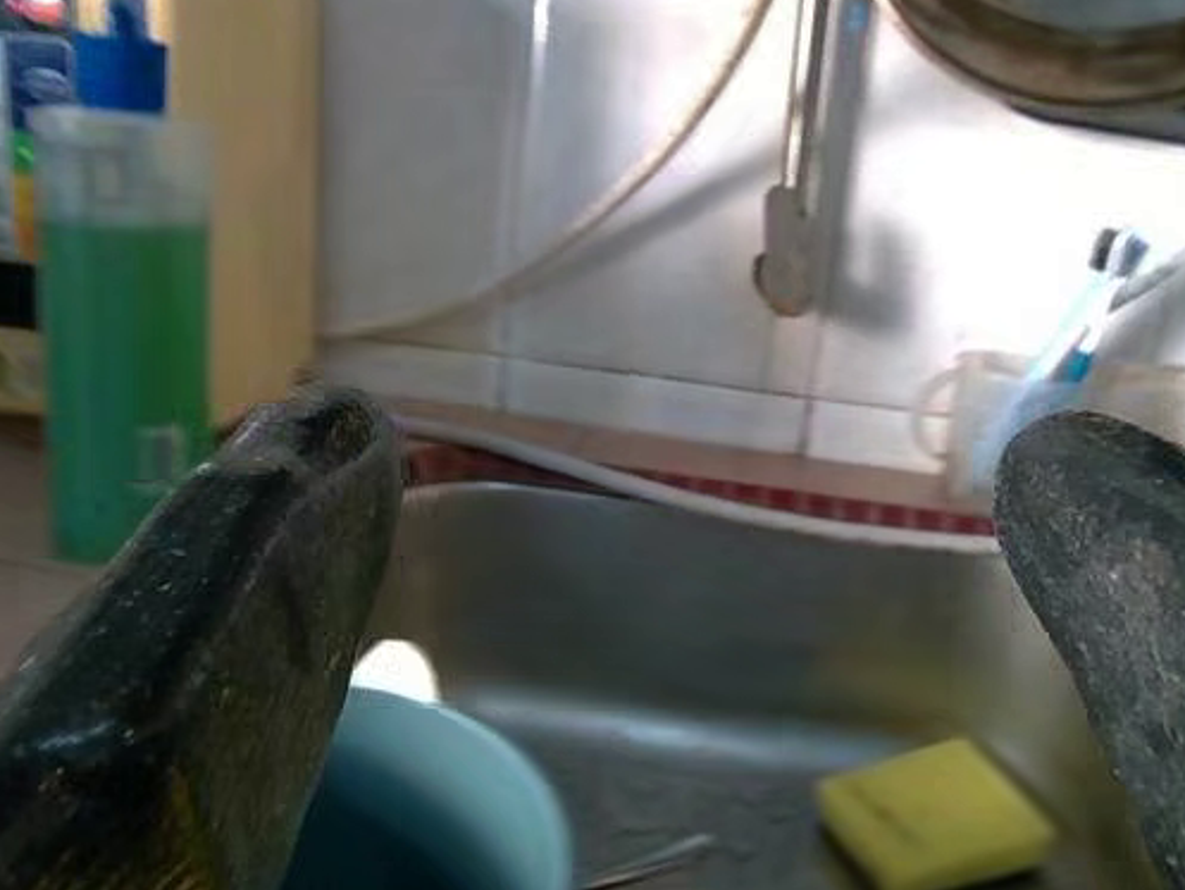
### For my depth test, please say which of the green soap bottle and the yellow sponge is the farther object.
I think the yellow sponge.

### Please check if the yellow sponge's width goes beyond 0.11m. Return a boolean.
false

